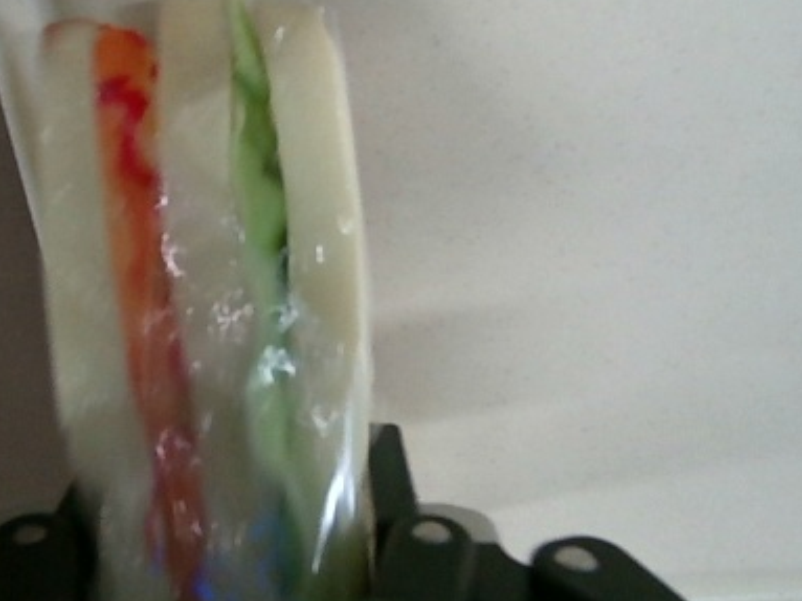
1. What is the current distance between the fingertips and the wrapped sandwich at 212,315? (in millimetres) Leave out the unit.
57
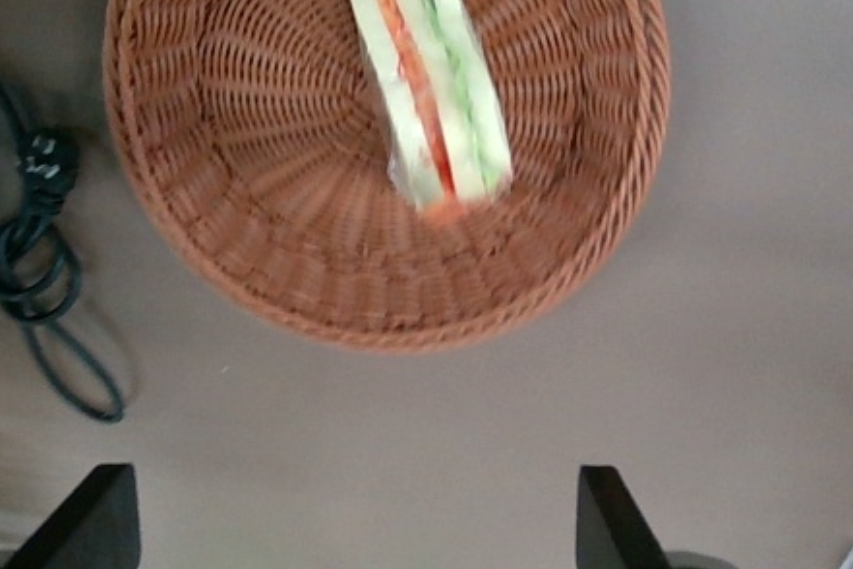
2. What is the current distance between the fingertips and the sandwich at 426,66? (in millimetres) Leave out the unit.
223
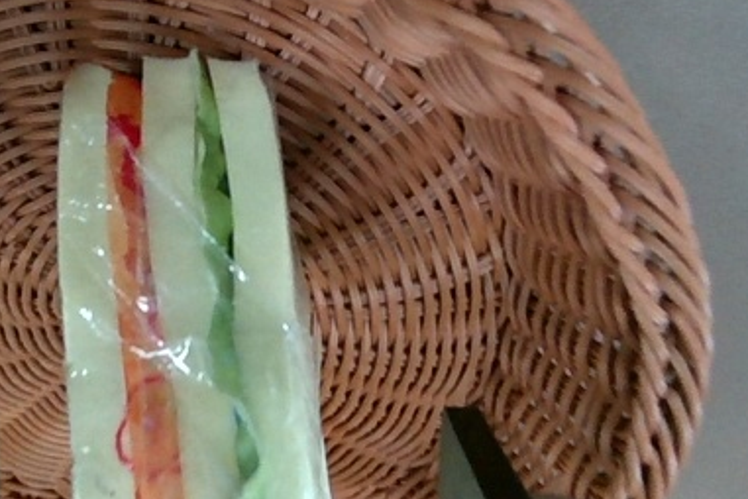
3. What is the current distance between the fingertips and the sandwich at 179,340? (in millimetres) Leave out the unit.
21
